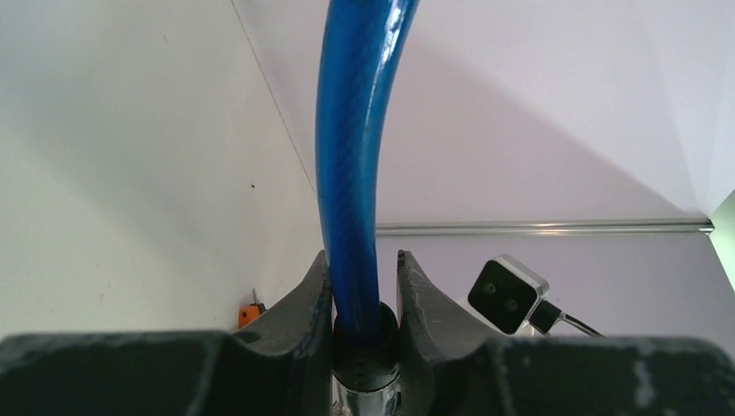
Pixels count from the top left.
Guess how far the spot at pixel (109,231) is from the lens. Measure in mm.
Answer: Around 360mm.
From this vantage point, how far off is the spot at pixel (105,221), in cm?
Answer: About 35.6cm.
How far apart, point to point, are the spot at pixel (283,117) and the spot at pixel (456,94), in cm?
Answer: roughly 32.9cm
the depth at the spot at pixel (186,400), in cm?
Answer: It's 3.5cm away.
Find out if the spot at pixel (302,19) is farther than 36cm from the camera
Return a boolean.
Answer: true
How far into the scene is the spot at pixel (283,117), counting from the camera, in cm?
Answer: Maybe 77.8cm.
